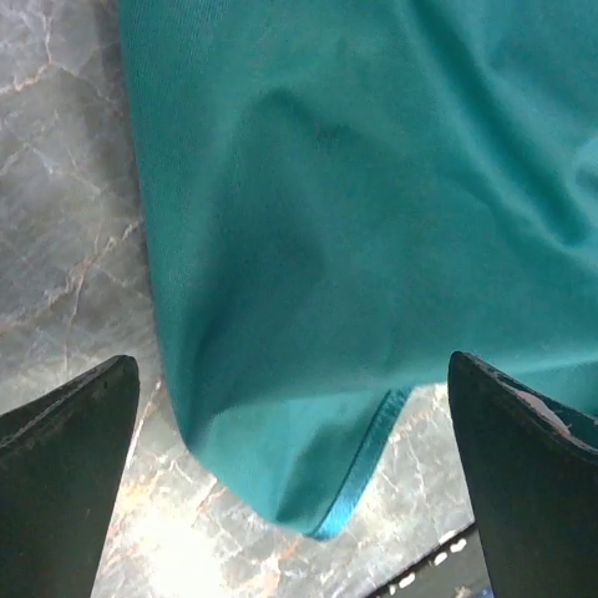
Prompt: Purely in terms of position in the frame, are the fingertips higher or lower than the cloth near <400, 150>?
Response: lower

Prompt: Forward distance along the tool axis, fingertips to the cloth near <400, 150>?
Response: about 2.5 inches

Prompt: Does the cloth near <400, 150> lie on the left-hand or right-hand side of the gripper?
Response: right

